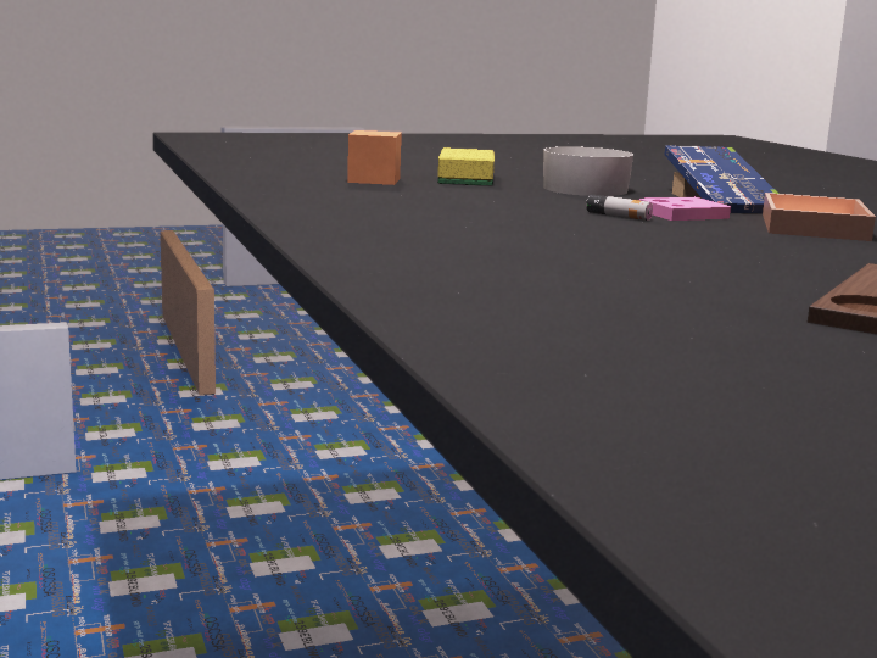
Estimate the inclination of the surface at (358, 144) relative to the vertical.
0°
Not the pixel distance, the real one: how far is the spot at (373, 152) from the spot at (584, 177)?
23.7 centimeters
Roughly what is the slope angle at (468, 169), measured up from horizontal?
90°
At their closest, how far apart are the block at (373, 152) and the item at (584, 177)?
16.6 centimeters
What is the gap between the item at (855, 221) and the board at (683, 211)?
3.5 centimeters
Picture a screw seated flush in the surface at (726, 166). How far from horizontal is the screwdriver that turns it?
76°
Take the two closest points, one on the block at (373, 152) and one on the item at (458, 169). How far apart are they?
4.6 centimeters
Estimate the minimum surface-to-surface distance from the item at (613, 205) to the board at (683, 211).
1.7 centimeters
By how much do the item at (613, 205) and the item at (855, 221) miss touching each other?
10.9 centimeters
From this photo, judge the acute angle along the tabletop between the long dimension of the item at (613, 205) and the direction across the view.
36°
